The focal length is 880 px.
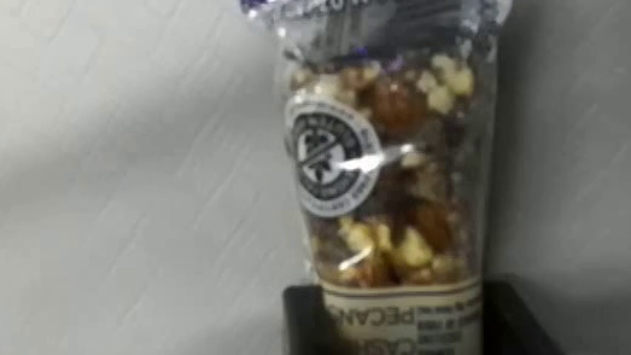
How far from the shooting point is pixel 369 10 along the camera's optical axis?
5.46 inches

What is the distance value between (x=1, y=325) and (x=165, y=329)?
0.119ft

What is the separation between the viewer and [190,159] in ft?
0.565

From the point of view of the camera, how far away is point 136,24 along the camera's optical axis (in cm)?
16.5

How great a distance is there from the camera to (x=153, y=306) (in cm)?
18.2

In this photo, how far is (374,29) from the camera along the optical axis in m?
0.140

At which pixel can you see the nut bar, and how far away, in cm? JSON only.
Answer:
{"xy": [397, 187], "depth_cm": 14.5}

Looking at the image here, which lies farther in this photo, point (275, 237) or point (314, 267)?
point (275, 237)

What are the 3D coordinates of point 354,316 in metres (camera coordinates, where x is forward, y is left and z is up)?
(0.151, -0.007, -0.024)

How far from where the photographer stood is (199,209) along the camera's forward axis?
6.90 inches

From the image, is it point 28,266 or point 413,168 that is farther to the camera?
point 28,266

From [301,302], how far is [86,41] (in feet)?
0.209

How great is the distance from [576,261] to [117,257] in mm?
92

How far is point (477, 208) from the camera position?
0.495 ft

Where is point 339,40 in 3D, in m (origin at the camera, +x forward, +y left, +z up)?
(0.141, -0.004, 0.021)

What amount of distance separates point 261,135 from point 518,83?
0.048 meters

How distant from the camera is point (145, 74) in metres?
0.167
